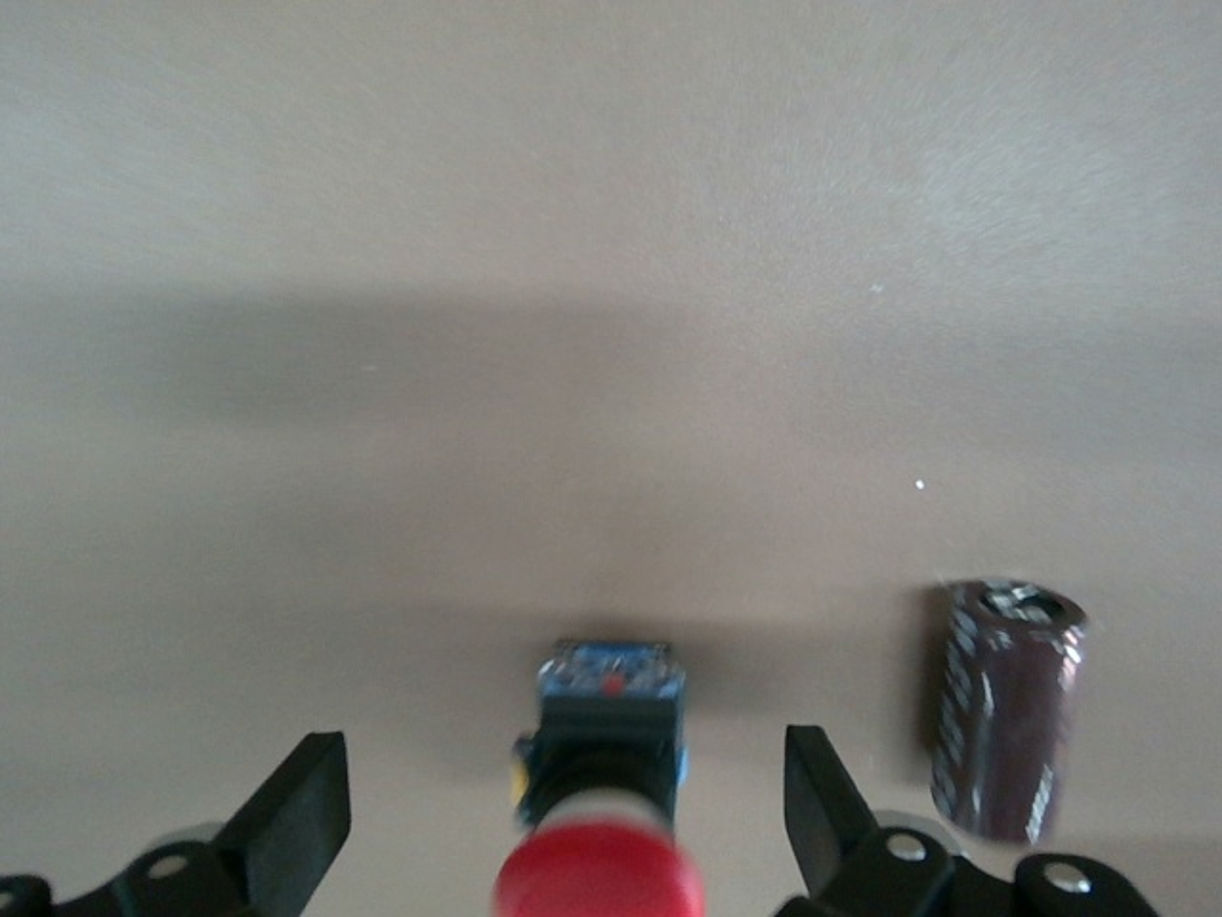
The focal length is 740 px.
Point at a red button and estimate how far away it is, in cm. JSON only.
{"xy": [587, 868], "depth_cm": 13.0}
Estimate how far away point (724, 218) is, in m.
0.174
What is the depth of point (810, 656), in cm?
20.3
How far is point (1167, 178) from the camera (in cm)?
17.0
